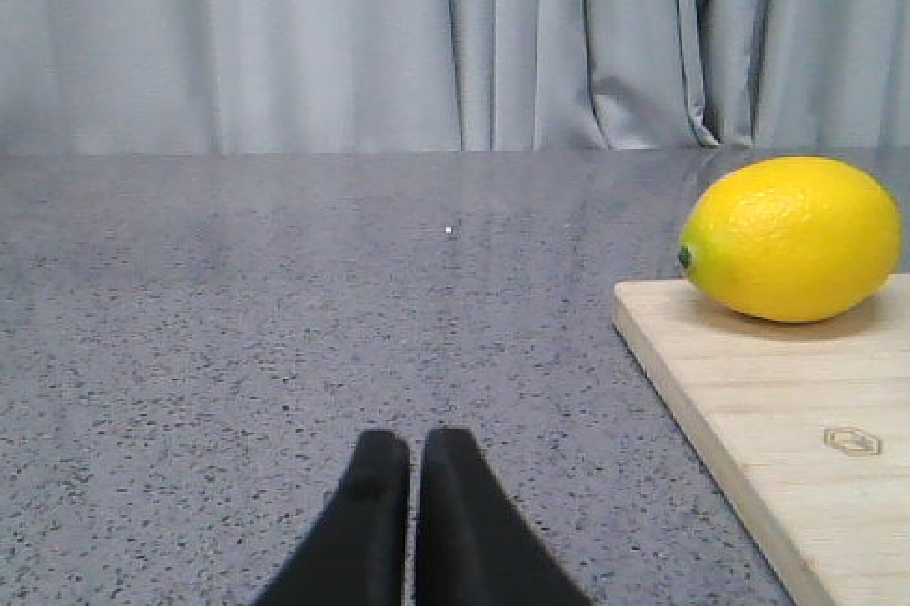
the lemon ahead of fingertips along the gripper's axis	22.2 cm.
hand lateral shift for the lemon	Right: 14.3 cm.
